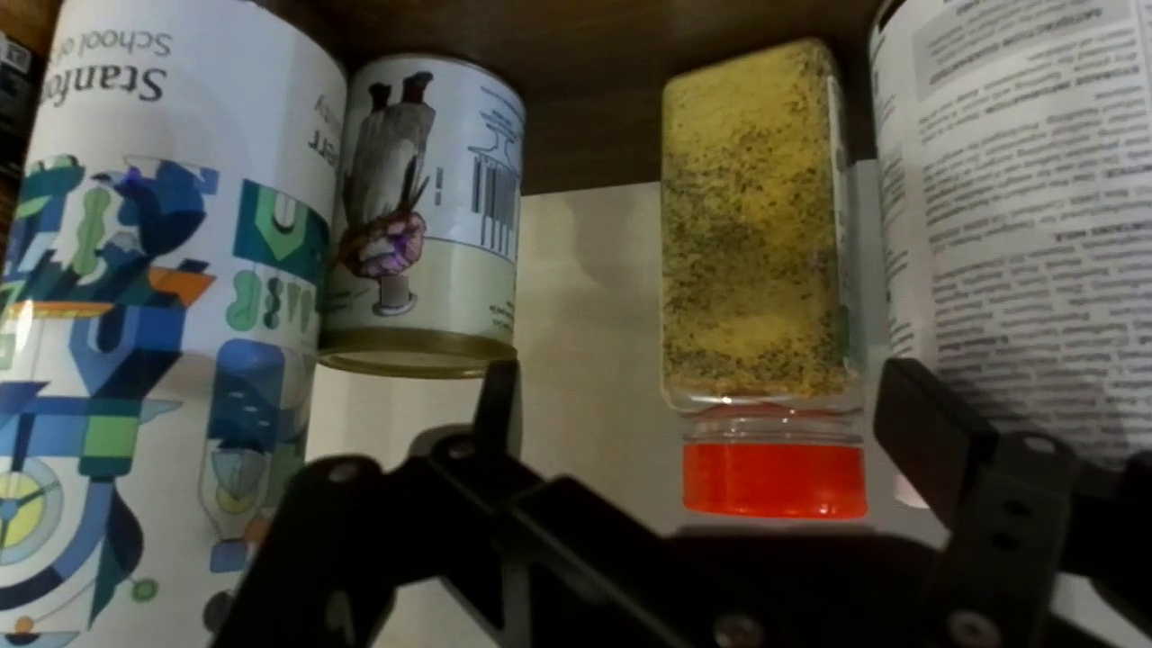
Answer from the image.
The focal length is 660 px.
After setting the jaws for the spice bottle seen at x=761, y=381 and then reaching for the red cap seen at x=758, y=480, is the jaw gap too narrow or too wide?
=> too wide
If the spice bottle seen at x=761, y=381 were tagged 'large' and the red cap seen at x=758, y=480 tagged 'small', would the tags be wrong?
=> no
